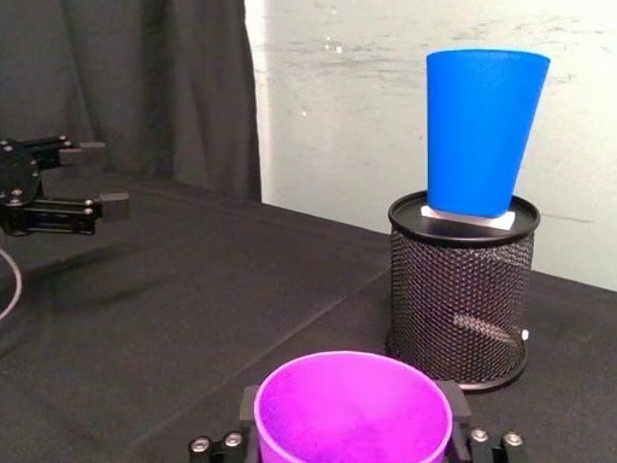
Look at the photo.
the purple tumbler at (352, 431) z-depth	0.16 meters
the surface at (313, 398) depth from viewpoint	0.16 meters
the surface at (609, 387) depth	0.27 meters
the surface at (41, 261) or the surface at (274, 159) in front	the surface at (41, 261)
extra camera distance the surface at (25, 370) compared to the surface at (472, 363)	0.04 meters
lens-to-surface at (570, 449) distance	0.23 meters
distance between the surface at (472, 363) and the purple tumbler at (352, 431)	0.13 meters
